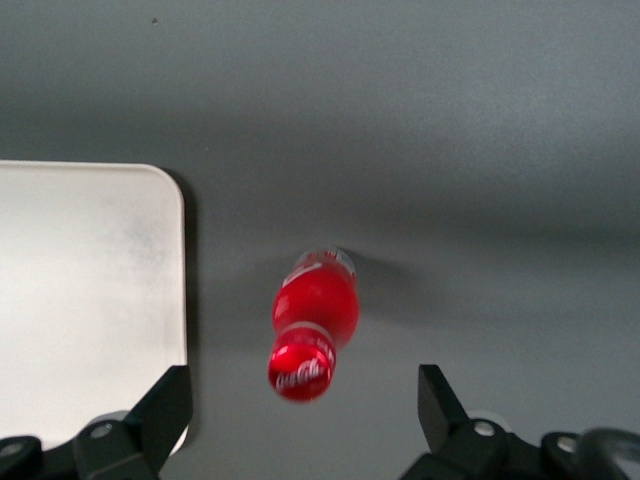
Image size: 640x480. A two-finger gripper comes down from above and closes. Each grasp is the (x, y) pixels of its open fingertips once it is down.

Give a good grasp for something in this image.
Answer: [[255, 332], [357, 353]]

